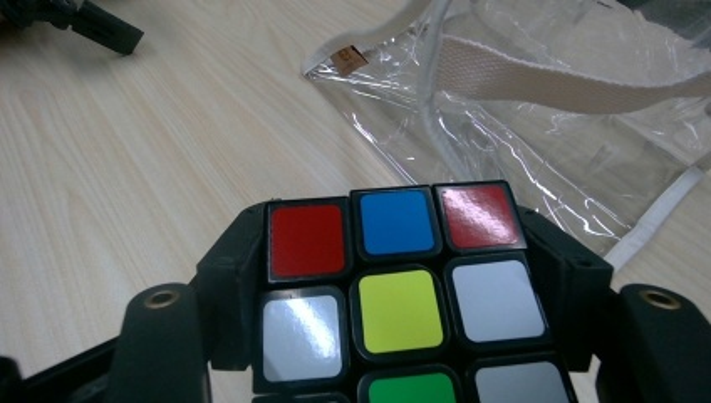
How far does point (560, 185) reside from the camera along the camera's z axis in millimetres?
249

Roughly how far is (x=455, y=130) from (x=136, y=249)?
221mm

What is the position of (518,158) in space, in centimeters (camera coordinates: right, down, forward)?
(11.7, -3.0, 25.9)

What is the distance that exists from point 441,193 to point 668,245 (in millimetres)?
232

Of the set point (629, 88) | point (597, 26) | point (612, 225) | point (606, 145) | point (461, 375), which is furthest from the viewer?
point (597, 26)

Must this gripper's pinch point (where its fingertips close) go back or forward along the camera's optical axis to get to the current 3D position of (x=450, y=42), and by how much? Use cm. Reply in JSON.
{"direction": "forward", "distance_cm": 3.4}

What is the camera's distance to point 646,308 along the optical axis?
2.48 inches

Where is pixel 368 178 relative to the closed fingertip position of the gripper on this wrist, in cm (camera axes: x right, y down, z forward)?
(0.0, -2.1, 12.9)

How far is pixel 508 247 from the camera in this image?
0.081m

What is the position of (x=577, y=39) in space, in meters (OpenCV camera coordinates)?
(0.216, -0.156, 0.350)

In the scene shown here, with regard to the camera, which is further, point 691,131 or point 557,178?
point 691,131

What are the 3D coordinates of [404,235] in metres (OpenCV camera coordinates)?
(0.011, 0.008, 0.082)

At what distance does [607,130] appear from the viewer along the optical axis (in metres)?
0.283

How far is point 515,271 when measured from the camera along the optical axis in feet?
0.254

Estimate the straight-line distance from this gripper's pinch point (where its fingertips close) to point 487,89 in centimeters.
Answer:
8.0

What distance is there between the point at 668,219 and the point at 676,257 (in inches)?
1.16

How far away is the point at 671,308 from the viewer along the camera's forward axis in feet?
0.208

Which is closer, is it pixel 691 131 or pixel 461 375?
pixel 461 375

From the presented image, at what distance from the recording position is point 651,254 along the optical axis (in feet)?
0.748

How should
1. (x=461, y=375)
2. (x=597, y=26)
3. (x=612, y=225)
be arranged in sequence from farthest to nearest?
(x=597, y=26)
(x=612, y=225)
(x=461, y=375)

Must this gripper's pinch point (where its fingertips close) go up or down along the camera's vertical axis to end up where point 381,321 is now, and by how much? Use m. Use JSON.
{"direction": "down", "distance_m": 0.017}

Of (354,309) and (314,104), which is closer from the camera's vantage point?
(354,309)

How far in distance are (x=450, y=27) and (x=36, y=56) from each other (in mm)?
343

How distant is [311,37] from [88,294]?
25.1cm

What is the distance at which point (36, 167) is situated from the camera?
22.5 centimetres

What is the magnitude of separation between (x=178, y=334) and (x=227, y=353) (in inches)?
0.64

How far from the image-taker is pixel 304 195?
23.0cm
